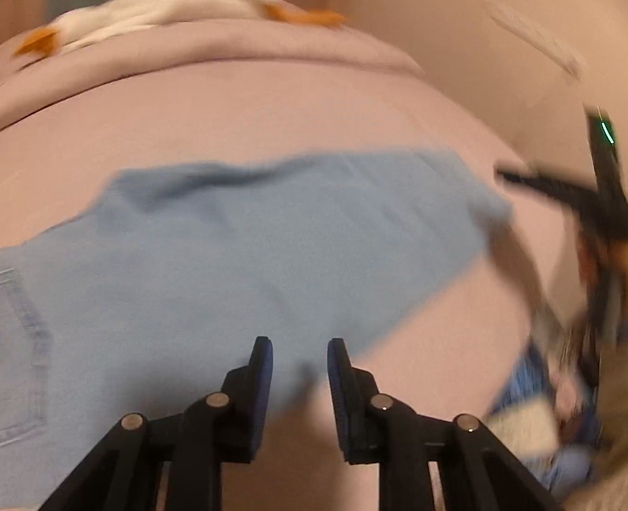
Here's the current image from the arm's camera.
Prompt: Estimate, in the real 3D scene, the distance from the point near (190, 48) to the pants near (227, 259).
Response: Around 46.7 centimetres

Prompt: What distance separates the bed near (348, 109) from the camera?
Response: Around 40.1 centimetres

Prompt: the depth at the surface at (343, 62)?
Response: Around 59.4 centimetres

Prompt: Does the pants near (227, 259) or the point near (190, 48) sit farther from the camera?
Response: The point near (190, 48)

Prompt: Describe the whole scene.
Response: A light blue denim garment is spread over a pink bed, with a black gripper's two fingers in the foreground. Another dark gripper with a small green light is at the right, near the garment's end. A white, plush-looking item with orange parts lies at the back, and a blurry pile of mixed items, some of them blue, is at the lower right.

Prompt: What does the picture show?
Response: It shows a light blue denim garment laid out on a pink bed, with black grippers in front of it and to its right.

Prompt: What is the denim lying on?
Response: It is lying on a soft, pink surface that looks like a bed.

